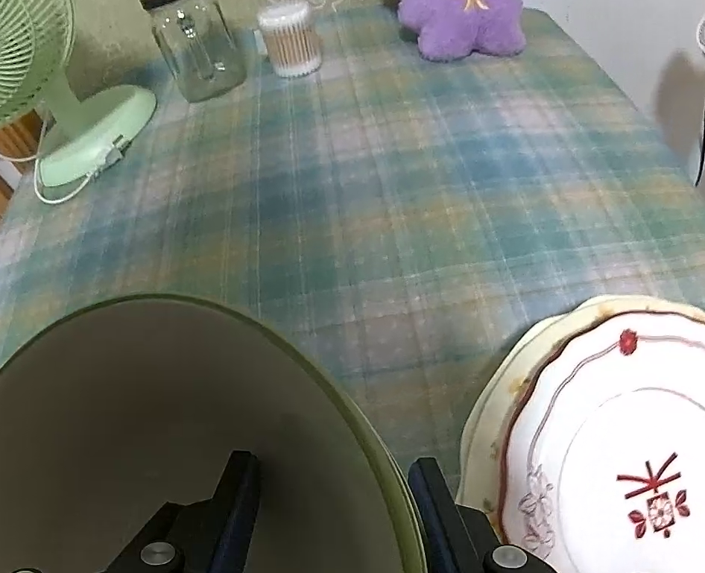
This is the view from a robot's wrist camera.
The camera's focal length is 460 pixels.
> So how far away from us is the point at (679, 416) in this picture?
Approx. 189 mm
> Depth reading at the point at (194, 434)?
Approx. 115 mm
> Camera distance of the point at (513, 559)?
Approx. 67 mm
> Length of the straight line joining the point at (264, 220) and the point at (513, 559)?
Approx. 306 mm
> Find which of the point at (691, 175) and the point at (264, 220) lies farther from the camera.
The point at (691, 175)
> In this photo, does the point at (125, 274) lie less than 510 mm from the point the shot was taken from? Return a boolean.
True
